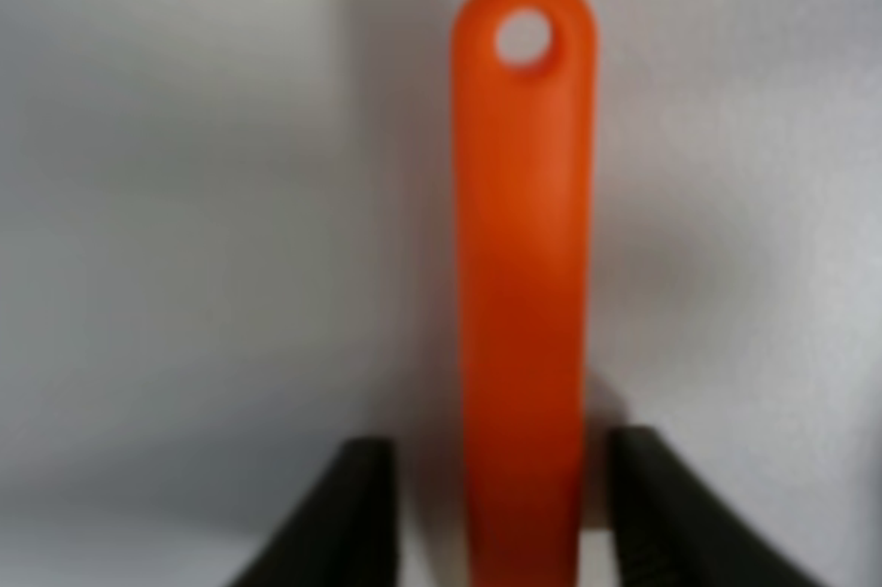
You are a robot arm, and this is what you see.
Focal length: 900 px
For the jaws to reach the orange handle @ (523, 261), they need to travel 0.1 in to the right, 1.5 in up and 0.6 in back.
